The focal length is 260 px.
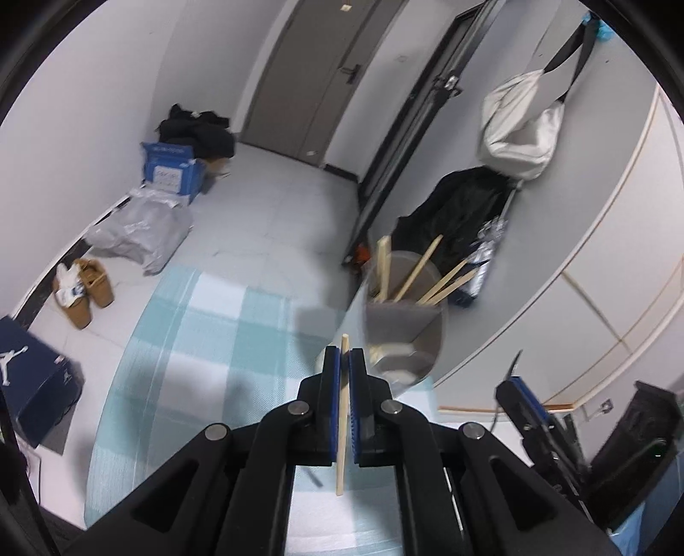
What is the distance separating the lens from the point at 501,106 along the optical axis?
377 mm

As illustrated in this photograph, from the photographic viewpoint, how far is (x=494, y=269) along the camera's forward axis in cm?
54.0

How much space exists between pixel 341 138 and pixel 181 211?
1.76 m

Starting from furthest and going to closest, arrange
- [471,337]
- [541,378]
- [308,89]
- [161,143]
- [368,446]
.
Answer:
[308,89], [161,143], [541,378], [471,337], [368,446]

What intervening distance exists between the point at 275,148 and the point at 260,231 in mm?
1461

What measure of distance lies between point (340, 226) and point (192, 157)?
96.8 cm

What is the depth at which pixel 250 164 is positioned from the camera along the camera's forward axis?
1.79 metres

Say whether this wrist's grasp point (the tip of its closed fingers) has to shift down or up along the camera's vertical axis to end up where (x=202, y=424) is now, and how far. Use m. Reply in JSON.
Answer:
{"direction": "down", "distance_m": 0.105}

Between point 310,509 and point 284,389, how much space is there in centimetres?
15.1

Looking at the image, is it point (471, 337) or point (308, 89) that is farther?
point (308, 89)

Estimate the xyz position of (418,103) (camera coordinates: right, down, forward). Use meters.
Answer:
(0.590, -1.443, 1.581)

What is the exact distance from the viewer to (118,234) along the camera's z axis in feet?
2.13

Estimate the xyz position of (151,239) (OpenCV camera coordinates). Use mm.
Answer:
(-649, -180, 722)

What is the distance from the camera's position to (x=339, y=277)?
123.9 centimetres

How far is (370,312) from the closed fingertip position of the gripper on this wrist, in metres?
0.13

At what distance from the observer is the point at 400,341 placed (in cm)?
31.6

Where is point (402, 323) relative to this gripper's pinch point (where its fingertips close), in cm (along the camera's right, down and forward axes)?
(6.8, -0.1, 15.4)

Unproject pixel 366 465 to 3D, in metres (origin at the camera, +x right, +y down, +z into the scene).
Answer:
(0.008, 0.053, 0.068)

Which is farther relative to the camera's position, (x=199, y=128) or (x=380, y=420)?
(x=199, y=128)

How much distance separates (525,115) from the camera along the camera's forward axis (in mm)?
385

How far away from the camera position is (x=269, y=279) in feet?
3.41

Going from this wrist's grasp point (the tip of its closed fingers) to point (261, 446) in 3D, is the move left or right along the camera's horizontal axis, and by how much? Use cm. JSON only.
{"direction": "left", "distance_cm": 2.1}

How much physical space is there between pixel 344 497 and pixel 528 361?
637 mm

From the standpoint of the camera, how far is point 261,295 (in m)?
0.39

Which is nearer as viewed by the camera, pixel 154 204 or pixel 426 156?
pixel 154 204

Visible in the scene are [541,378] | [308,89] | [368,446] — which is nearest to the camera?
[368,446]

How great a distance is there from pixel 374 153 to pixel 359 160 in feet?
0.52
